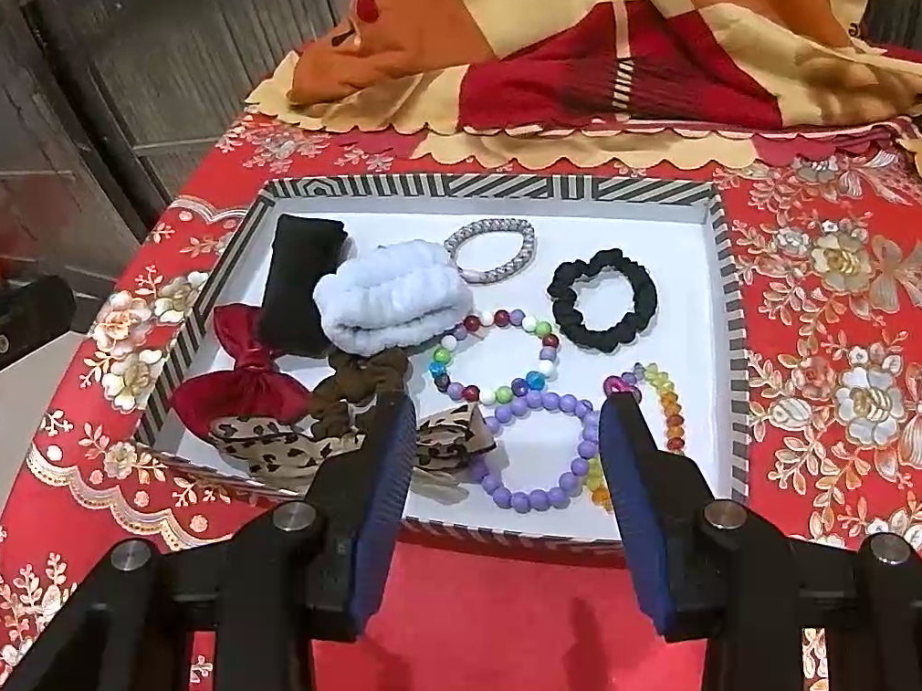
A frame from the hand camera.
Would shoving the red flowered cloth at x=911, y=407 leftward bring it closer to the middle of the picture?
yes
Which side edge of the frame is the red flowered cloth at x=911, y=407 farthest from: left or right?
left
